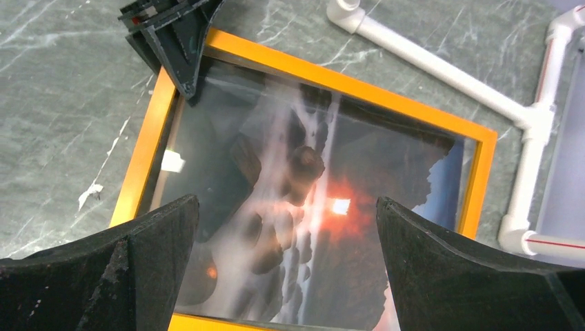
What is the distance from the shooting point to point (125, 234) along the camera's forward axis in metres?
0.091

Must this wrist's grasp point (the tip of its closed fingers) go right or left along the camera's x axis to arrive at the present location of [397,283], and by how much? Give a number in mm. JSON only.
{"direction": "right", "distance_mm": 45}

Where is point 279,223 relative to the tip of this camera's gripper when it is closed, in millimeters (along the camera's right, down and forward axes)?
(-17, 54, 221)

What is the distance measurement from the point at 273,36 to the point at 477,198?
0.374m

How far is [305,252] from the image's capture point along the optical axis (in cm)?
37.3

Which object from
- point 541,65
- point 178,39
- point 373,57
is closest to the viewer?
point 178,39

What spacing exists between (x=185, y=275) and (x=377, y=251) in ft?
0.791

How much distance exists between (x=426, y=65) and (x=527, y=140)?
205mm

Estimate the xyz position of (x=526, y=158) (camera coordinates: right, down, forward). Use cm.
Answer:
(34.9, -0.8, 45.2)

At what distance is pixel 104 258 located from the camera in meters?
0.077

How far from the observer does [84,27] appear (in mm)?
344

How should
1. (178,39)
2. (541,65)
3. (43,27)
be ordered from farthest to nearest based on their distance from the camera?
1. (541,65)
2. (43,27)
3. (178,39)

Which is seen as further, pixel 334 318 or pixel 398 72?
pixel 398 72

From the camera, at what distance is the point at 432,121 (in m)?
0.426

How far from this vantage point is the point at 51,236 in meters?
0.315

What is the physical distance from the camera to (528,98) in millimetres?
492

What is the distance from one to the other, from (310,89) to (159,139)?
197 mm

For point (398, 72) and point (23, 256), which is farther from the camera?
point (398, 72)

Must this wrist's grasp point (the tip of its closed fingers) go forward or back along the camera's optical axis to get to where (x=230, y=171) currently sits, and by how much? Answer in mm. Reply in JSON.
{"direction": "forward", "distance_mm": 214}

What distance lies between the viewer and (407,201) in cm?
41.8

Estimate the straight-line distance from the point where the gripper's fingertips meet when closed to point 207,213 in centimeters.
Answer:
22.9

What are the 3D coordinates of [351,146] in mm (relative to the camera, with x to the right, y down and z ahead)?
(72, -24, 406)

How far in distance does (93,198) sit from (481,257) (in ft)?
1.222

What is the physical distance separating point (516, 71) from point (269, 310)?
1.752ft

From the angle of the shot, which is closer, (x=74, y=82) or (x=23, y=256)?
(x=23, y=256)

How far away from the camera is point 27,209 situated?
312 mm

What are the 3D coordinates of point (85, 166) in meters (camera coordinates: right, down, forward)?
(-0.236, 0.003, 0.329)
